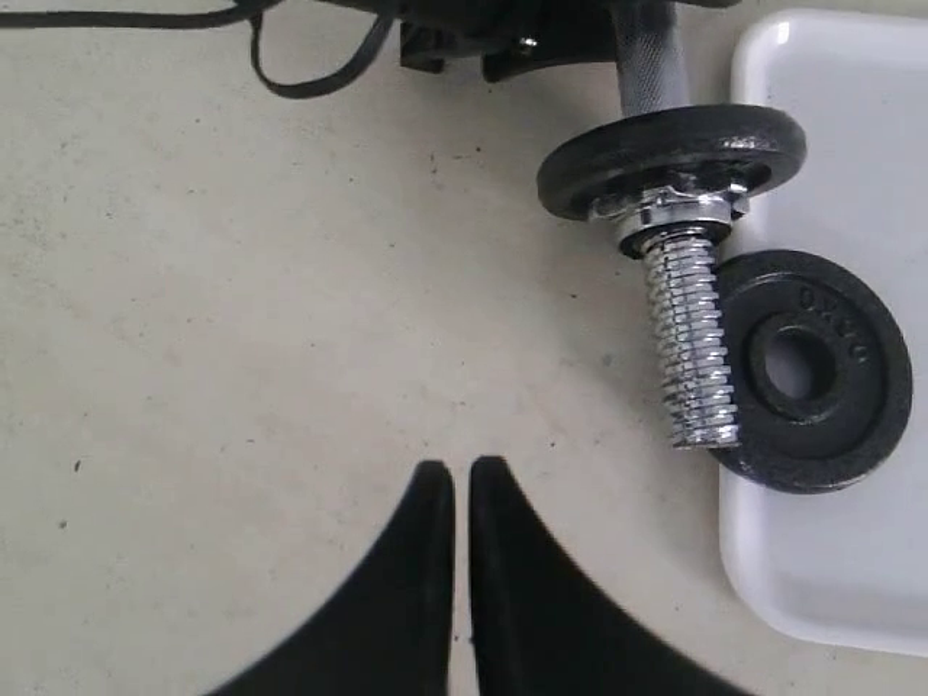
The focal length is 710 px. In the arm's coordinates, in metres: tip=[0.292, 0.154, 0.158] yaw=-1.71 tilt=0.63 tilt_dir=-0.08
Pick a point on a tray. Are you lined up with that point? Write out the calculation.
Tray: at (841, 573)
Going straight down, the gripper lands at: (466, 512)
Offset right in the image ~ 0.141 m
Offset up in the image ~ -0.019 m
Image right, in the arm's axes = (cos(yaw), sin(yaw)) = (cos(-1.71), sin(-1.71)) = (-0.139, -0.990)
Image up, in the arm's axes = (-sin(yaw), cos(yaw)) = (0.990, -0.139)
Move = offset right * image right + offset up * image up = 0.141 * (-0.139, -0.990) + (-0.019) * (0.990, -0.139) = (-0.038, -0.137) m
Target = tip + move = (0.292, 0.154) + (-0.038, -0.137) = (0.254, 0.017) m
Length of the move = sqrt((-0.038)**2 + (-0.137)**2) = 0.142 m
Lined up (within 0.02 m)? 0.142 >= 0.02, so no
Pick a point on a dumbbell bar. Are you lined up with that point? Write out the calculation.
Dumbbell bar: at (695, 350)
Going straight down, the gripper lands at: (466, 512)
Offset right in the image ~ 0.072 m
Offset up in the image ~ 0.050 m
Image right, in the arm's axes = (cos(yaw), sin(yaw)) = (cos(-1.71), sin(-1.71)) = (-0.139, -0.990)
Image up, in the arm's axes = (-sin(yaw), cos(yaw)) = (0.990, -0.139)
Move = offset right * image right + offset up * image up = 0.072 * (-0.139, -0.990) + 0.050 * (0.990, -0.139) = (0.039, -0.078) m
Target = tip + move = (0.292, 0.154) + (0.039, -0.078) = (0.331, 0.076) m
Length of the move = sqrt(0.039**2 + (-0.078)**2) = 0.087 m
Lined up (within 0.02 m)? 0.087 >= 0.02, so no
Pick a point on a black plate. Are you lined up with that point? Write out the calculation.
Black plate: at (859, 413)
Going straight down, the gripper lands at: (466, 512)
Offset right in the image ~ 0.145 m
Offset up in the image ~ 0.039 m
Image right, in the arm's axes = (cos(yaw), sin(yaw)) = (cos(-1.71), sin(-1.71)) = (-0.139, -0.990)
Image up, in the arm's axes = (-sin(yaw), cos(yaw)) = (0.990, -0.139)
Move = offset right * image right + offset up * image up = 0.145 * (-0.139, -0.990) + 0.039 * (0.990, -0.139) = (0.018, -0.149) m
Target = tip + move = (0.292, 0.154) + (0.018, -0.149) = (0.310, 0.005) m
Length of the move = sqrt(0.018**2 + (-0.149)**2) = 0.150 m
Lined up (within 0.02 m)? 0.150 >= 0.02, so no
